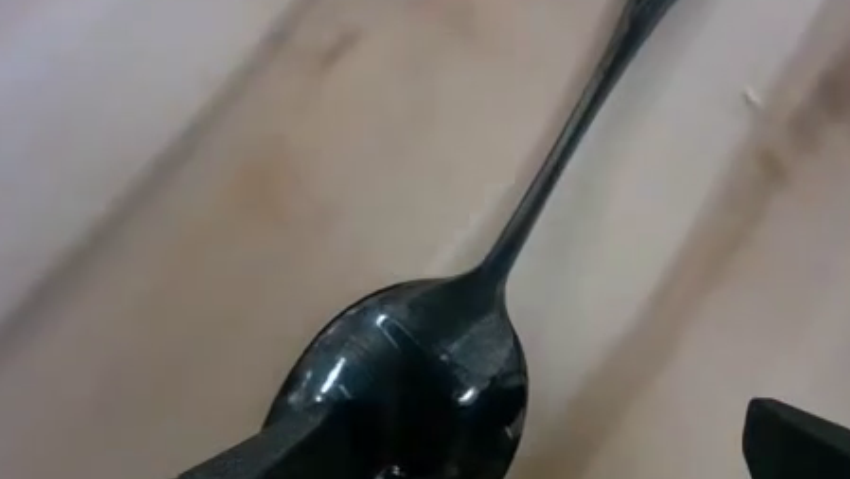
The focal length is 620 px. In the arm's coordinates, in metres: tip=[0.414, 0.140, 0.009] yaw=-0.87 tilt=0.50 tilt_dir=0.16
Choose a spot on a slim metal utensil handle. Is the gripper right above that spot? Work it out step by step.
Slim metal utensil handle: pixel (642, 6)
Going straight down, the gripper lands at: (521, 418)
Gap right in the image ≈ 0.031 m
Gap up in the image ≈ 0.092 m
Image right, in the arm's axes = (cos(yaw), sin(yaw)) = (cos(-0.87), sin(-0.87)) = (0.645, -0.764)
Image up, in the arm's axes = (-sin(yaw), cos(yaw)) = (0.764, 0.645)
Move = gap right × image right + gap up × image up = 0.031 × (0.645, -0.764) + 0.092 × (0.764, 0.645) = (0.090, 0.036) m
Target = tip + move = (0.414, 0.140) + (0.090, 0.036) = (0.504, 0.176) m
Length of the move = √(0.090² + 0.036²) = 0.097 m
Lined up (within 0.02 m)? 0.097 ≥ 0.02, so no
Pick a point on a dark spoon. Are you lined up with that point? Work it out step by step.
Dark spoon: pixel (415, 356)
Going straight down, the gripper lands at: (521, 418)
Gap right in the image ≈ -0.022 m
Gap up in the image ≈ 0.012 m
Image right, in the arm's axes = (cos(yaw), sin(yaw)) = (cos(-0.87), sin(-0.87)) = (0.645, -0.764)
Image up, in the arm's axes = (-sin(yaw), cos(yaw)) = (0.764, 0.645)
Move = gap right × image right + gap up × image up = -0.022 × (0.645, -0.764) + 0.012 × (0.764, 0.645) = (-0.005, 0.025) m
Target = tip + move = (0.414, 0.140) + (-0.005, 0.025) = (0.409, 0.165) m
Length of the move = √((-0.005)² + 0.025²) = 0.025 m
Lined up (within 0.02 m)? 0.025 ≥ 0.02, so no
